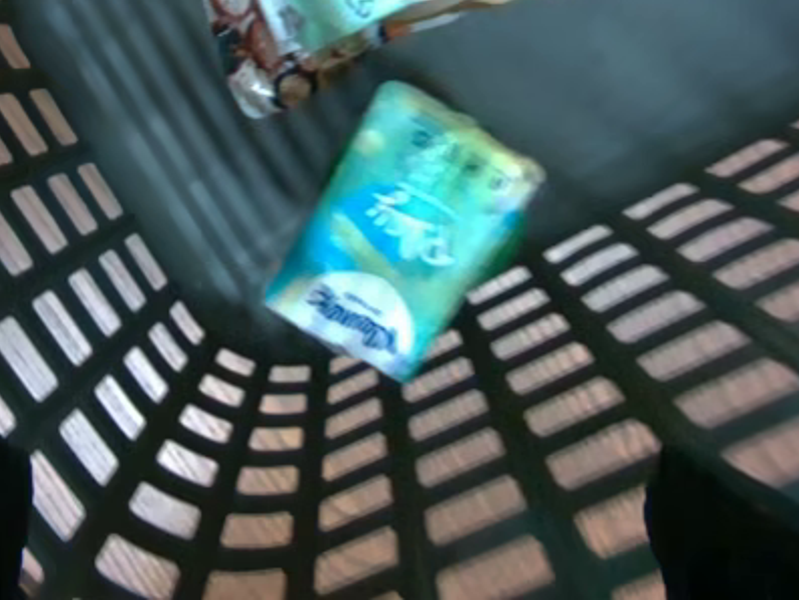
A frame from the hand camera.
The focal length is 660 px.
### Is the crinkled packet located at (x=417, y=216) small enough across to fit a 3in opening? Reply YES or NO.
YES

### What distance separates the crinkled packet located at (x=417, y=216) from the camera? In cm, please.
18.3cm, roughly.

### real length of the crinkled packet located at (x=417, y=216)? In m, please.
About 0.076m, I think.

